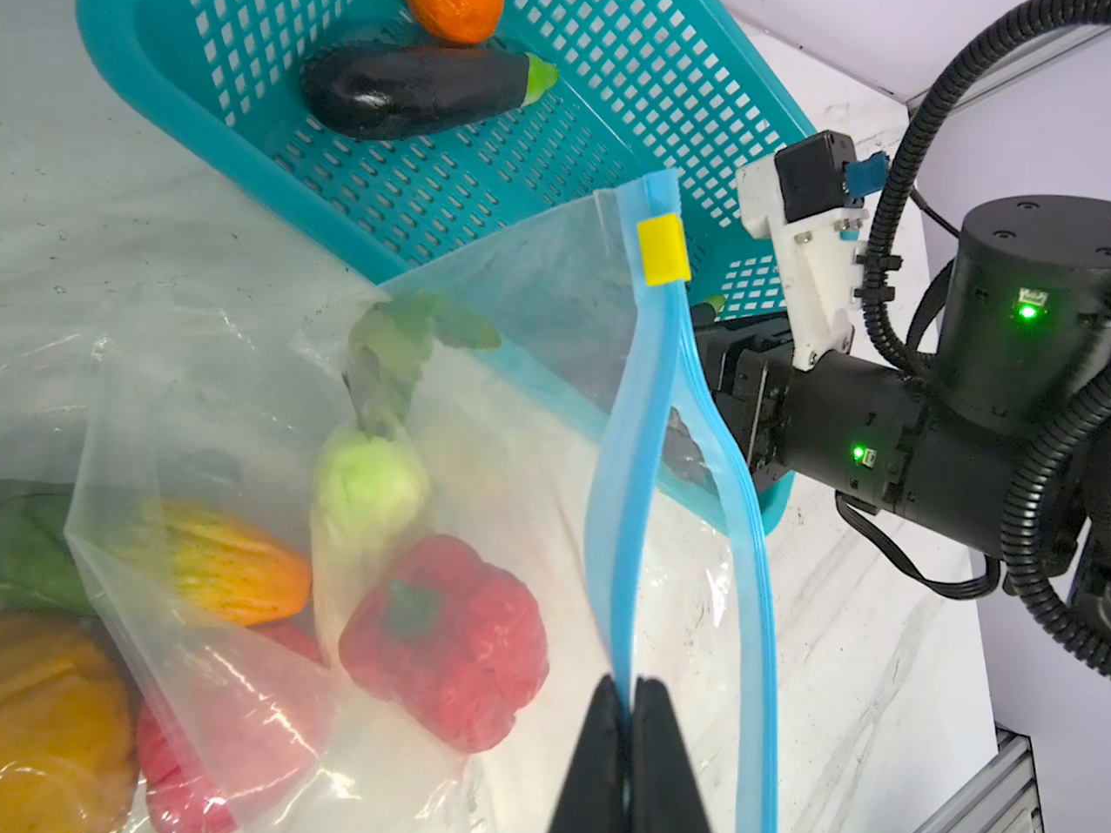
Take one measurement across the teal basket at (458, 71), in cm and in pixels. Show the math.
Actual size ≈ 35.2 cm
Edges: (82, 34), (796, 106)
Size in pixels = √((796 - 82)² + (106 - 34)²) = 718 px
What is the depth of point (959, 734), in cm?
60.3
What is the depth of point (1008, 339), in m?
0.185
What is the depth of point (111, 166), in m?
0.258
